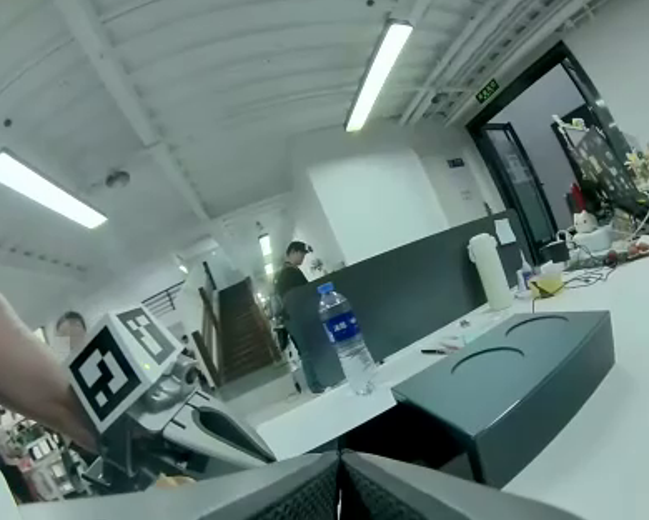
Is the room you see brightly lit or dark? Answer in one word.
Bright
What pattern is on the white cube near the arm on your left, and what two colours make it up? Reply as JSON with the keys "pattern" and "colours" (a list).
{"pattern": "square fiducial marker", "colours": ["black", "white"]}
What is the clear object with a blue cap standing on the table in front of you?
A plastic water bottle
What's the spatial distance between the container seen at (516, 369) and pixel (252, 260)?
372.8 cm.
